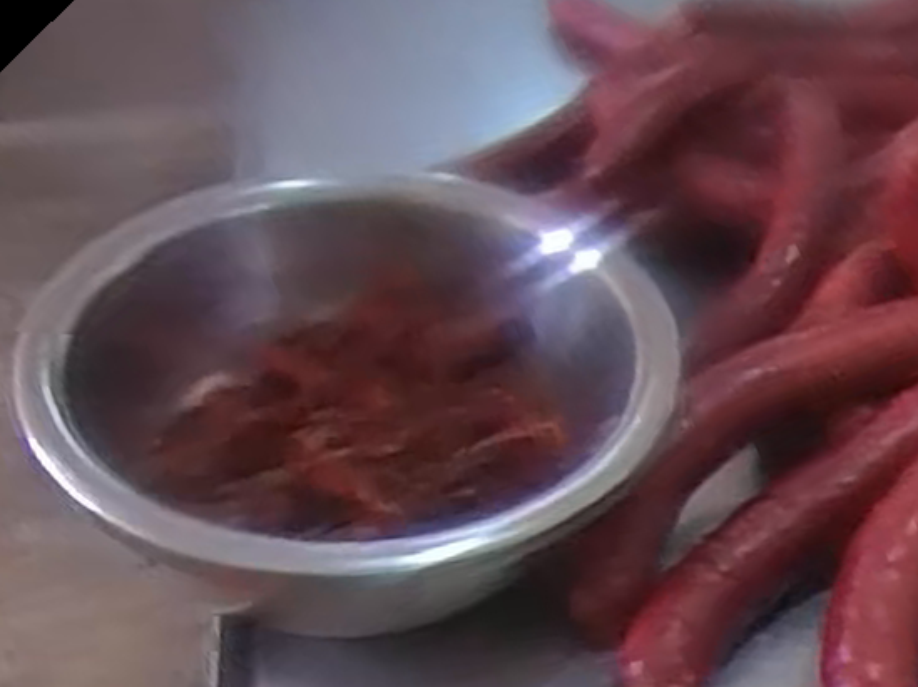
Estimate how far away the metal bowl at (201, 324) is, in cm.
63.7
